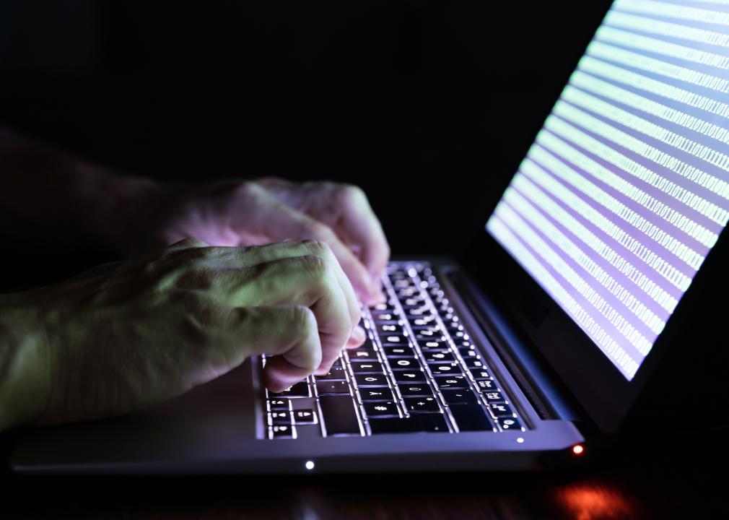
How far does the laptop keyboard located at (398, 374) lie from the point of view of this shot? Answer in a sentence. The distance from the camera to the laptop keyboard located at (398, 374) is 22.4 in.
How long is the black keycap located at (410, 425), measured along its longest visible side? Answer in a sentence. End to end, the black keycap located at (410, 425) spans about 1.3 in.
Determine the distance from the laptop hinge located at (518, 355) to the laptop keyboard located at (398, 374). Answer in a sentence. A straight line from the laptop hinge located at (518, 355) to the laptop keyboard located at (398, 374) would be 2.7 in long.
